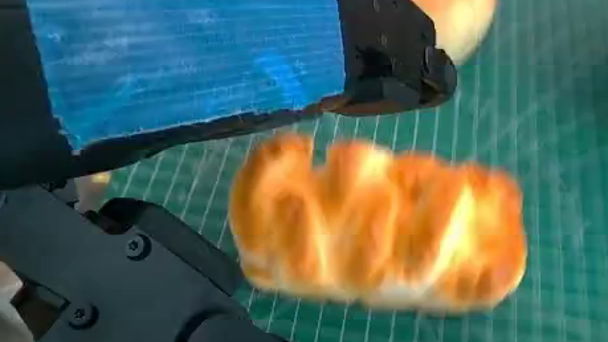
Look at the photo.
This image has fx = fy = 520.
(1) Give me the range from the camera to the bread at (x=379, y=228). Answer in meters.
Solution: 0.182
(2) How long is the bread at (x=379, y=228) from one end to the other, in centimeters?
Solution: 10.8
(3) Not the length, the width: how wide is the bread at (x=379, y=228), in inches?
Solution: 2.4
